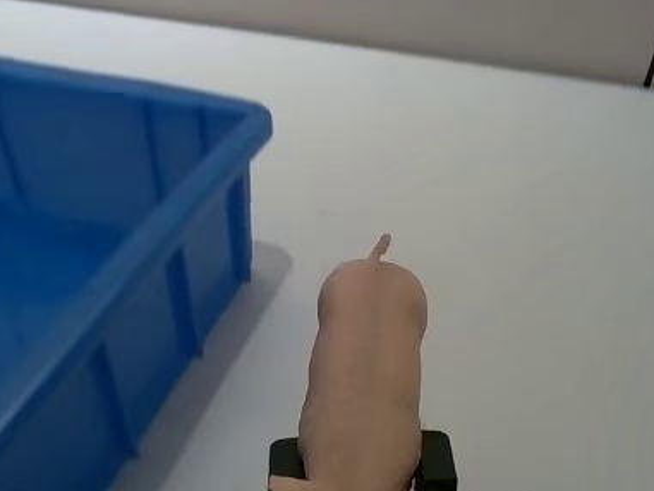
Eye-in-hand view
Next: the pig near (364,361) or the box near (206,122), which is closer to the camera? Tell me briefly.
Answer:
Closer: the pig
Going by depth from the camera, is the spot at pixel (630,102) the nearer one relative to the spot at pixel (9,323)? Reply YES or NO.
Answer:
NO
What's farther from the viewpoint: the spot at pixel (490,282) or the spot at pixel (54,423)? Tell me briefly.
Answer:
Farther: the spot at pixel (490,282)
the spot at pixel (302,280) further than 700 mm from cam
Reply YES or NO.
Answer:
NO
How far is the spot at pixel (484,270) from me, looking through this camera? Tell me briefly.
Answer:
Estimated at 307 mm.
depth from camera for the spot at pixel (522,246)
Tell me briefly.
Answer:
322 mm from the camera.
